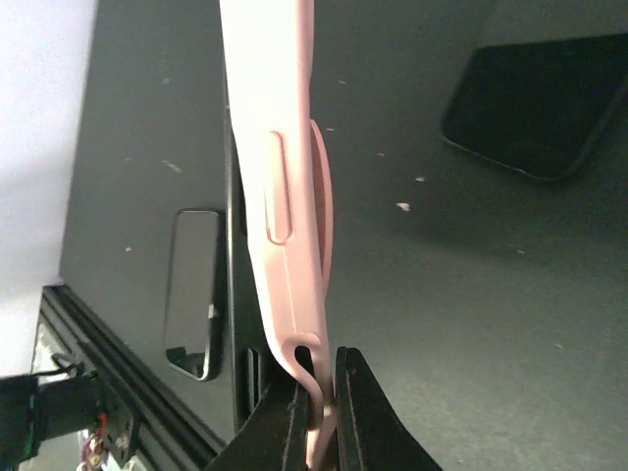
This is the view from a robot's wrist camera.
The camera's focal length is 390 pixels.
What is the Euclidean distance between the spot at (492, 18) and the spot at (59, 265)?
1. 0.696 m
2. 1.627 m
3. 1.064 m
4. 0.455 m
1.
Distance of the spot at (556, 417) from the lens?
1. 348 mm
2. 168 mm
2.
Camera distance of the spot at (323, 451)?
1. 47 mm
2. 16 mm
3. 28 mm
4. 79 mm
4.
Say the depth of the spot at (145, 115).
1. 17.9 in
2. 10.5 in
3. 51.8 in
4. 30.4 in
1.
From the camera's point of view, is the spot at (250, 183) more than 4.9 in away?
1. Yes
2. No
2.
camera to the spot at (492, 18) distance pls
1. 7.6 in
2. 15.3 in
1.
